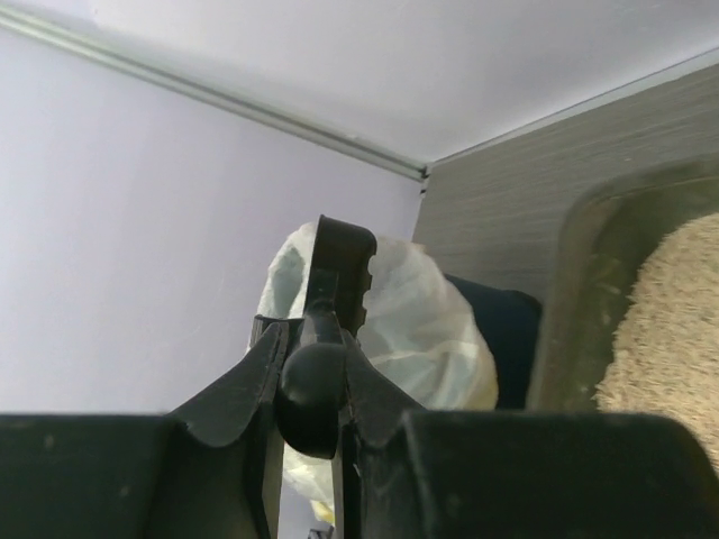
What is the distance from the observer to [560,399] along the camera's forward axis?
395 mm

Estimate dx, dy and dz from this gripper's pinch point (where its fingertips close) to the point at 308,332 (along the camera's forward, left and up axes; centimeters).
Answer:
(-2.1, -0.2, 0.3)

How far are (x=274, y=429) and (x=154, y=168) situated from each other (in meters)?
0.812

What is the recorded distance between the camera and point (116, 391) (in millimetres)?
793

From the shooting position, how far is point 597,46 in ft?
1.596

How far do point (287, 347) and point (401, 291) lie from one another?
29.4 centimetres

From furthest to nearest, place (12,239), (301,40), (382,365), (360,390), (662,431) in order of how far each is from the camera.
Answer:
(12,239) → (301,40) → (382,365) → (360,390) → (662,431)

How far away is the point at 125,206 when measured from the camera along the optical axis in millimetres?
789

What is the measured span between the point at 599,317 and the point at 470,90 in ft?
1.141

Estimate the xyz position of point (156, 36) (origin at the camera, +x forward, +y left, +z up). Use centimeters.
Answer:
(69.8, 30.2, 34.6)

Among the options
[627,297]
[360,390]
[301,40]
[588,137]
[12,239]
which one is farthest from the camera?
[12,239]

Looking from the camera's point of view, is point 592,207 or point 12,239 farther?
point 12,239

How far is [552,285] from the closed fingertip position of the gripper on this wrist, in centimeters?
28.0

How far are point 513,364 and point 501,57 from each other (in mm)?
328

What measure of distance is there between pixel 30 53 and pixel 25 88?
0.186ft

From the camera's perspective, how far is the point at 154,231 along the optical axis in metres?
0.807

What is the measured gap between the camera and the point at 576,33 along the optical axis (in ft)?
1.555

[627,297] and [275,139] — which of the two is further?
[275,139]

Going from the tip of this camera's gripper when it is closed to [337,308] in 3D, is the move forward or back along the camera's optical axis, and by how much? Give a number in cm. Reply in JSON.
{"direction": "forward", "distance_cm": 5.2}

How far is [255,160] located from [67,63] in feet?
1.111

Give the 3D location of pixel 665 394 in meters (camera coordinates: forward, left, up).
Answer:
(0.368, -0.221, -0.091)

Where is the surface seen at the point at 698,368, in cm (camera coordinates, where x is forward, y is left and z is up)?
(35.3, -23.3, -6.9)

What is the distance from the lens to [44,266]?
2.457 ft

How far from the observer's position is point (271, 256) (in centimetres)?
88.0

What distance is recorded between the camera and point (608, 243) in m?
0.406

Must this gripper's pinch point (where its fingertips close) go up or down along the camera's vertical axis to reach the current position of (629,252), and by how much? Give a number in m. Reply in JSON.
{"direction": "up", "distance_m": 0.034}
